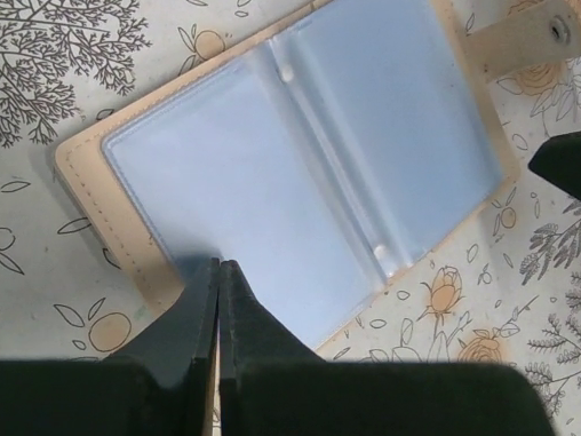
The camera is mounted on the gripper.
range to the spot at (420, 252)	20 centimetres.
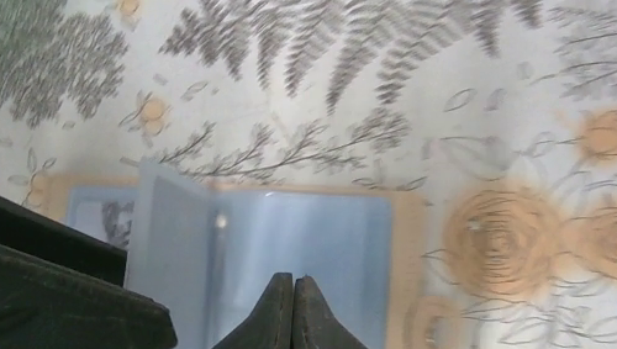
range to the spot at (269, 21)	23 centimetres.
